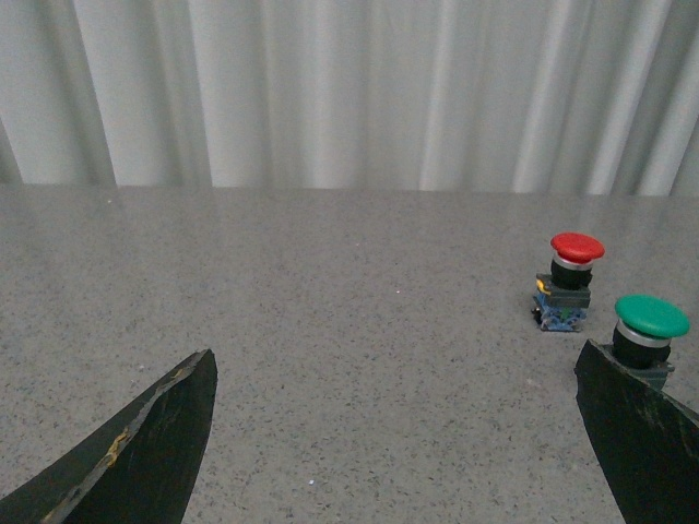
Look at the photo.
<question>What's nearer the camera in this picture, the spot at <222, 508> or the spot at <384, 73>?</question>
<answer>the spot at <222, 508></answer>
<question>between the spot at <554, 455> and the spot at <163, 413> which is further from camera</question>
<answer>the spot at <554, 455></answer>
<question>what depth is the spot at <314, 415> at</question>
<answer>about 28.6 centimetres</answer>
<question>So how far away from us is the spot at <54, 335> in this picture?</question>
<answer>about 35.5 centimetres</answer>
